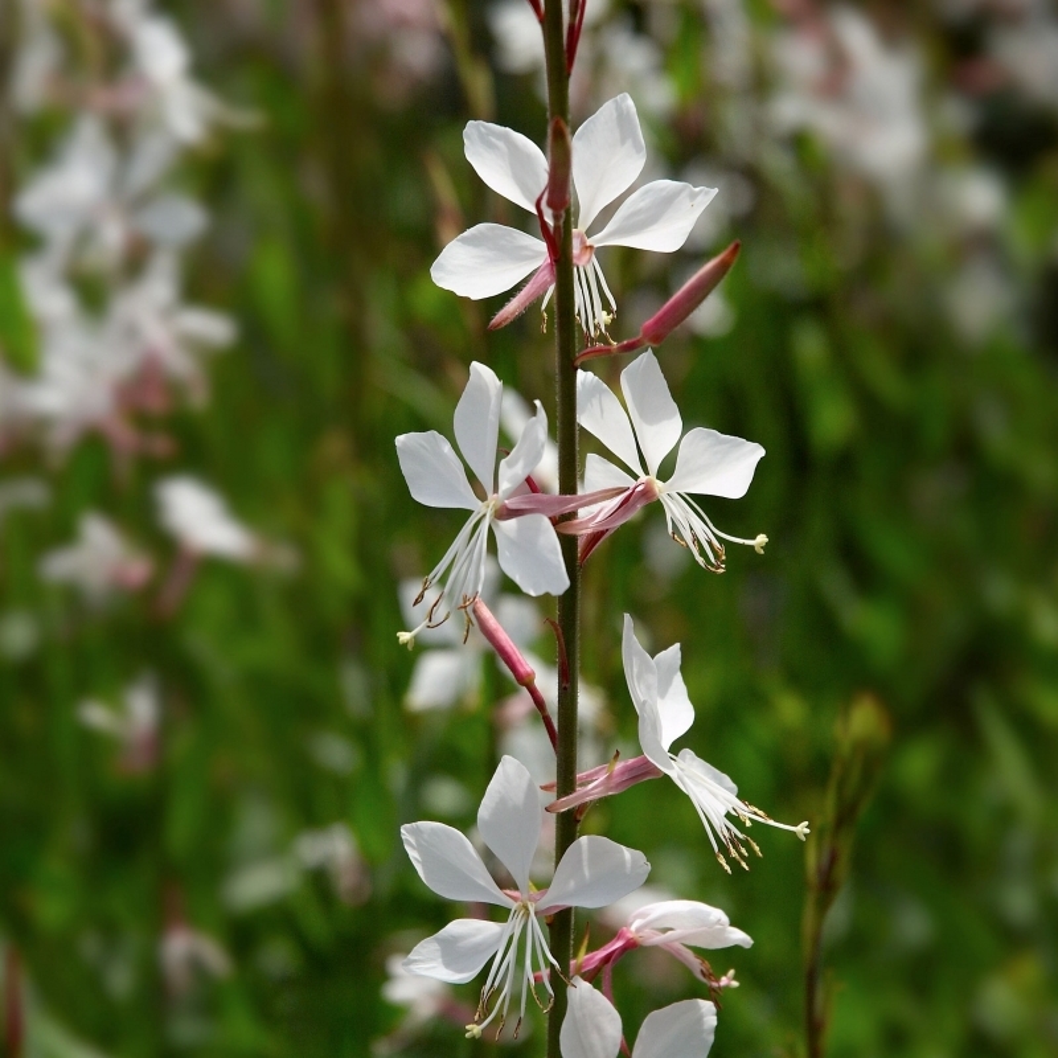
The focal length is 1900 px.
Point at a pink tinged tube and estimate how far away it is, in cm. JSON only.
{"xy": [672, 307], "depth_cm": 20.7}
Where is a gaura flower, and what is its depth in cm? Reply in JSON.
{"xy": [594, 192], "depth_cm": 21.6}
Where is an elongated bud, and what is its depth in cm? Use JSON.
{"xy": [513, 663], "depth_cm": 21.4}
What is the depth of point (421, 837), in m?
0.21
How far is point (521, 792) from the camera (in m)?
0.20
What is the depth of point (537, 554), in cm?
19.8
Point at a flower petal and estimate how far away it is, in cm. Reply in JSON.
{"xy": [512, 819], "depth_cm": 20.7}
